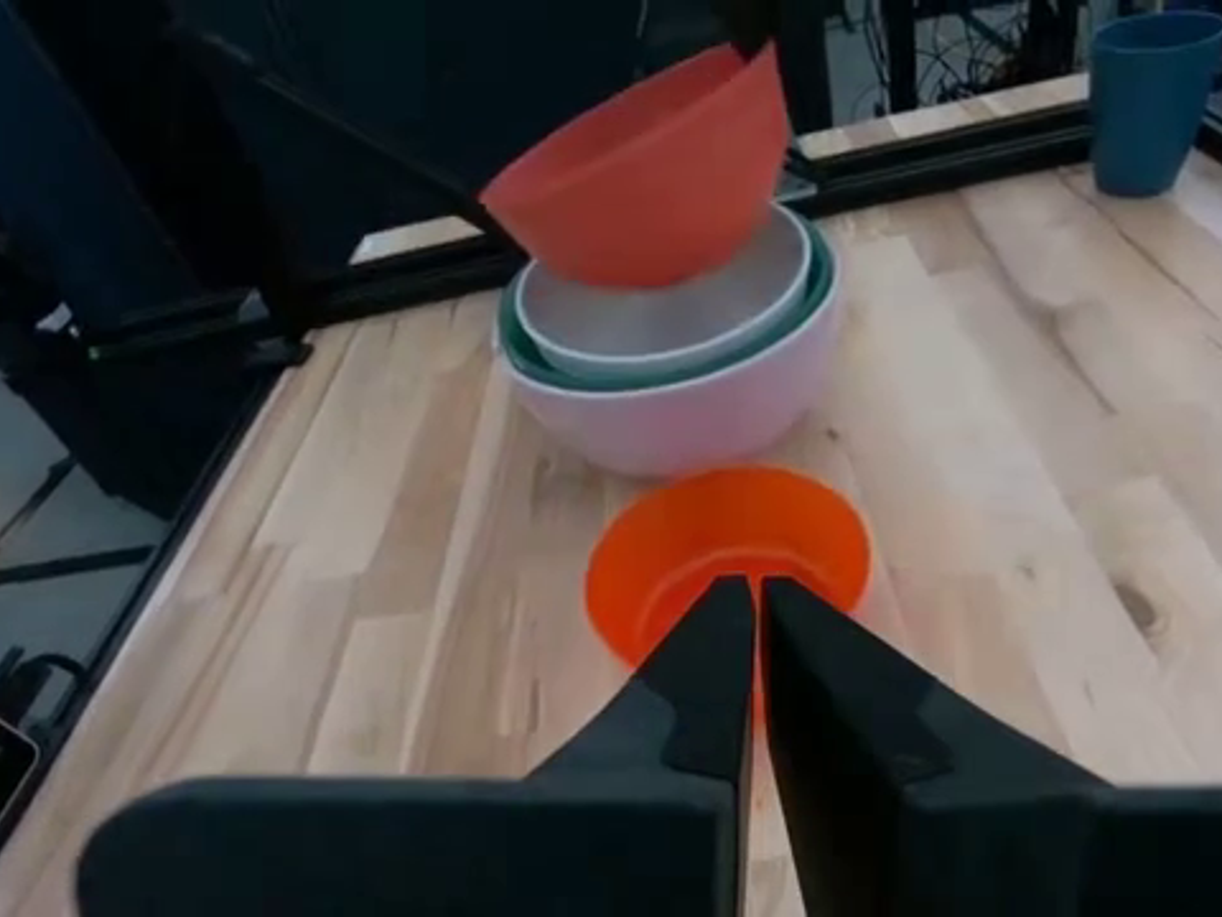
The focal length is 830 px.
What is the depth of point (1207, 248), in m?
0.51
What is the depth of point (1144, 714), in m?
0.30
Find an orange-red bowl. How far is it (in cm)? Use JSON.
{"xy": [726, 546], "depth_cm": 40.1}
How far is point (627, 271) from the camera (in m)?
0.36
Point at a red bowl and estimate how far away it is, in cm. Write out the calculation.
Pixel: (647, 164)
Opposite edges: (548, 265), (783, 85)
Size in pixels = √((783 - 548)² + (265 - 85)²) = 296 px
Physical size ≈ 12.8 cm
Depth = focal length · physical size / size in pixels = 830 · 12.8 / 296 = 35.9 cm
